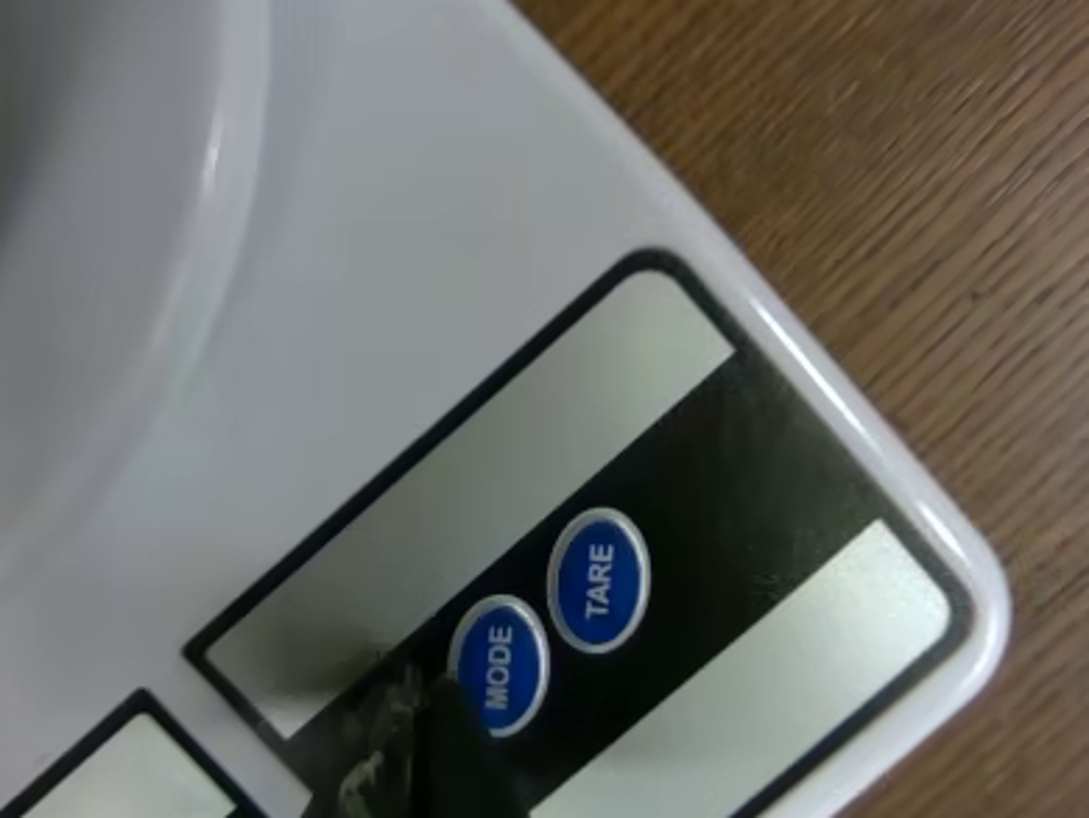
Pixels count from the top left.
Suppose you trimmed away the right half of the picture. Would most of the smooth white plastic scale located at (328, 182) remain?
yes

Would the part of the smooth white plastic scale located at (328, 182) be in the half of this photo touching the neighbouring image if the neighbour went on the right?
no

